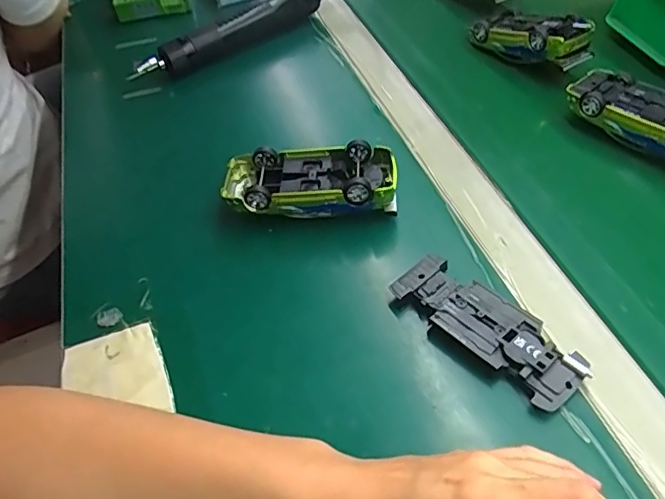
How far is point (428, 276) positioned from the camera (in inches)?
14.39

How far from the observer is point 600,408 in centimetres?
30.6

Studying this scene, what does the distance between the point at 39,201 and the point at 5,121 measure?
0.098m

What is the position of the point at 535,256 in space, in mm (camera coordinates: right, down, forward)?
(144, 5, 386)

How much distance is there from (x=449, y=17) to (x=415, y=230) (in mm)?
370

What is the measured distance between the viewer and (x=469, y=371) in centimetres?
33.8

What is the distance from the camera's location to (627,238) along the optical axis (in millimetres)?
396

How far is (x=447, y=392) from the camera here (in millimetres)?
330

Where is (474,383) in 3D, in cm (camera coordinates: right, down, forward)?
(8.7, 8.2, 33.4)

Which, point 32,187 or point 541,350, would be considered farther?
point 32,187

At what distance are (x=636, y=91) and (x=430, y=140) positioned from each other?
175 mm

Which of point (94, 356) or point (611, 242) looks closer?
point (94, 356)

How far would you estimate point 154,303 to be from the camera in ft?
1.248

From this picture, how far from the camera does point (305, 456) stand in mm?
255

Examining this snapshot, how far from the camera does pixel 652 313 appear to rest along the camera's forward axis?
1.161 feet

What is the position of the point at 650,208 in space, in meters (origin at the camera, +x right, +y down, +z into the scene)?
(0.242, -0.031, 0.415)

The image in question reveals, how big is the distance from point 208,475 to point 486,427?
16.0cm

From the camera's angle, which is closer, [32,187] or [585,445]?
[585,445]

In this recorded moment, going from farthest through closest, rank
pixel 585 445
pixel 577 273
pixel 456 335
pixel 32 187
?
1. pixel 32 187
2. pixel 577 273
3. pixel 456 335
4. pixel 585 445

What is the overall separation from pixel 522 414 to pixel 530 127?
10.70 inches

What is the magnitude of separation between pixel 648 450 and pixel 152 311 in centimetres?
31.4

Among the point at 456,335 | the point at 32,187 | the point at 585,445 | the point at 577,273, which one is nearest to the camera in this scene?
the point at 585,445

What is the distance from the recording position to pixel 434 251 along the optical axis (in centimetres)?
38.7
